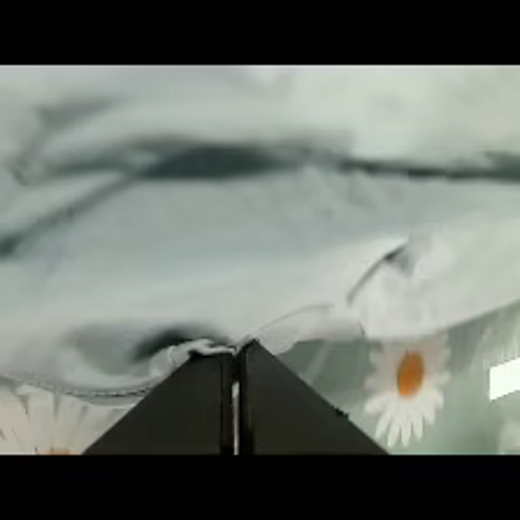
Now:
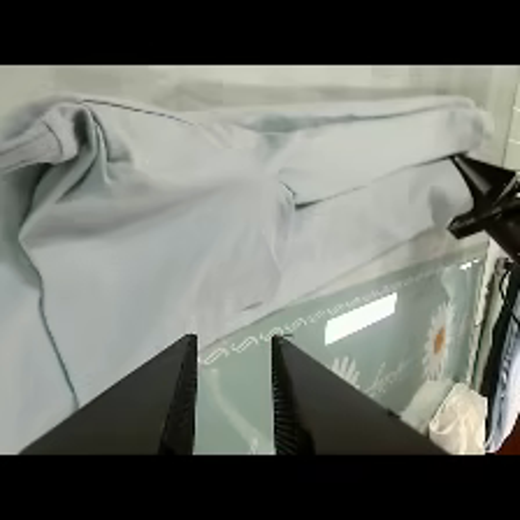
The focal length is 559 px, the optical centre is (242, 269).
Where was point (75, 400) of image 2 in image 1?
[50, 246]
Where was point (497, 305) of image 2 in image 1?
out of view
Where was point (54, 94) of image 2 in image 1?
out of view
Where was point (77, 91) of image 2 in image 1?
out of view
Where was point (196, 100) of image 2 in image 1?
out of view
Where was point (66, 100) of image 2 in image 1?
out of view
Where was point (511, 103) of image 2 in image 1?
out of view
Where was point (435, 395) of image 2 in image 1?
out of view
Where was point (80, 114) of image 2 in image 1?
out of view
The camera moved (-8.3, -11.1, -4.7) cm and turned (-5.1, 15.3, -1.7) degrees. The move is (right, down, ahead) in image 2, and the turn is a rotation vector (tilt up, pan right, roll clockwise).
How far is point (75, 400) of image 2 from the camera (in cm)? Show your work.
Match in image 1: (50, 246)
Lens distortion: small
Corrected for the turn = (50, 246) rotated by (5.1, -15.3, 1.7) degrees = (-140, 179)
Parallax in y = 179 − 400 = -221 px
Pixels from centre = 179 − 269 = -90 px
Depth = (focal length × move down − pixels from centre × move ahead) ÷ parallax = (559 × (-11.1) − (-90) × (-4.7)) ÷ (-221) = (-6204.9 − 423) ÷ (-221) = -6627.9 ÷ (-221) = 30.0 cm
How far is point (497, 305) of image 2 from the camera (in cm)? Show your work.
Match in image 1: out of view, so can't triangulate
Depth by eye ≈ 97.9 cm
